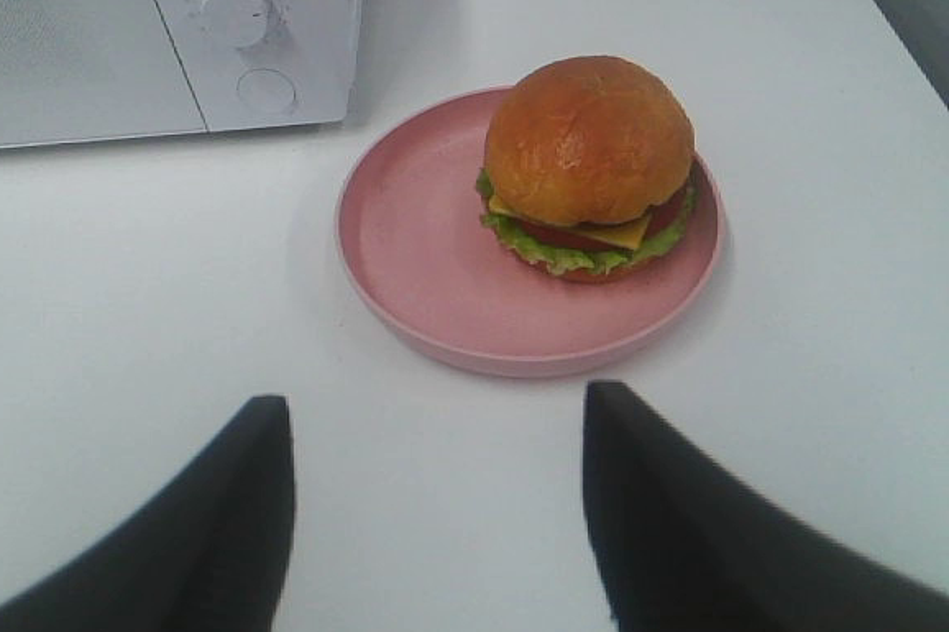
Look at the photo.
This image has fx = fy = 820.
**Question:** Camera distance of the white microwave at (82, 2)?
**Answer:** ~468 millimeters.

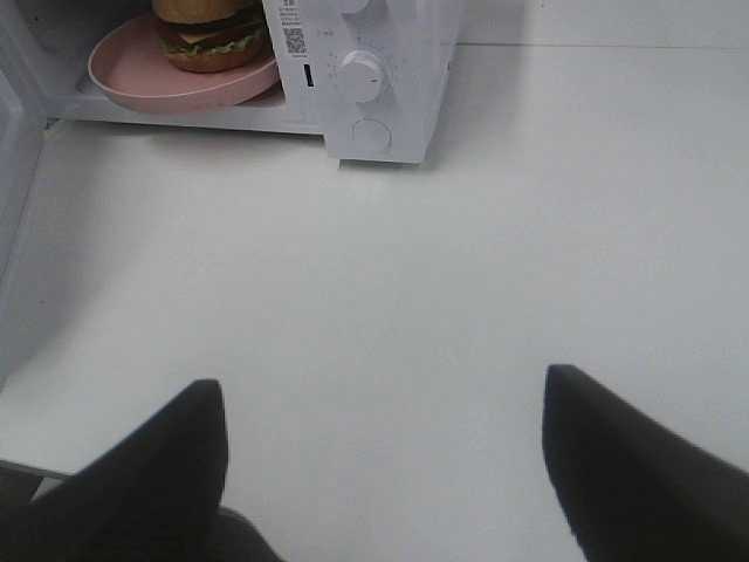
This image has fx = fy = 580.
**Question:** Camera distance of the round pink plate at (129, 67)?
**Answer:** ~615 millimeters.

